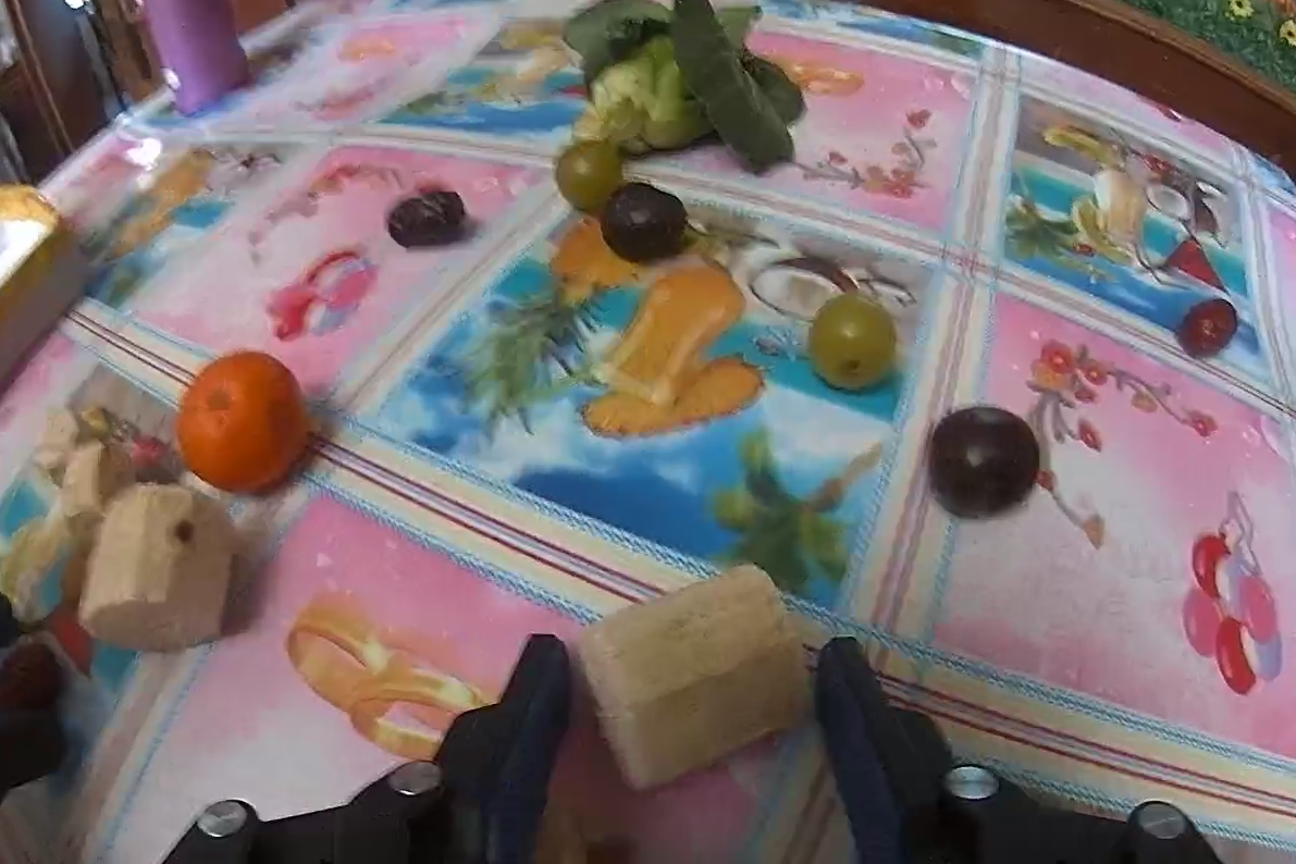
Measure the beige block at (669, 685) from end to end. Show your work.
Physical size ≈ 3.5 cm
Endpoints: (597, 717), (801, 629)
Apparent size = √((801 - 597)² + (717 - 629)²) = 222 px
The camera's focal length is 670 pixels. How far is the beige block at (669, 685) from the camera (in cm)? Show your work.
Depth = focal length · physical size / apparent size = 670 · 3.5 / 222 = 10.6 cm
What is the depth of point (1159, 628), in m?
0.130
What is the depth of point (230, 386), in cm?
13.1
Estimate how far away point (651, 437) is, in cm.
16.0
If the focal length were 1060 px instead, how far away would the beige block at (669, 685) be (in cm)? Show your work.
Depth = focal length · physical size / apparent size = 1060 · 3.5 / 222 = 16.7 cm
